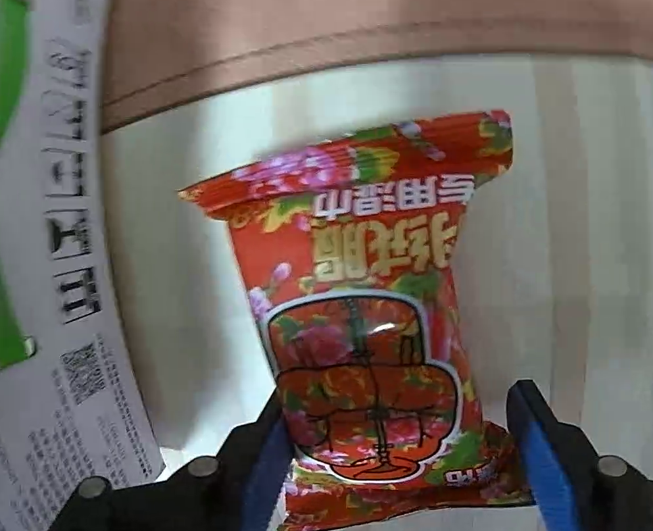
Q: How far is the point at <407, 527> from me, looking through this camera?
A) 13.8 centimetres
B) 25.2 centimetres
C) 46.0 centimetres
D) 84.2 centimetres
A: A)
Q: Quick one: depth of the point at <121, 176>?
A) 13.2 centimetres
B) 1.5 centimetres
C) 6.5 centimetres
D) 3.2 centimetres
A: A)
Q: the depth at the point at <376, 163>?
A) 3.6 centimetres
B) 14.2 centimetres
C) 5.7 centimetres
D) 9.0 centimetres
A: D)
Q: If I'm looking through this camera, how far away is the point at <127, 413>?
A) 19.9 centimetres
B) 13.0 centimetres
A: B)
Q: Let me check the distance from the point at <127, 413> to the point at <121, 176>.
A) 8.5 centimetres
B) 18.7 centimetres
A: A)
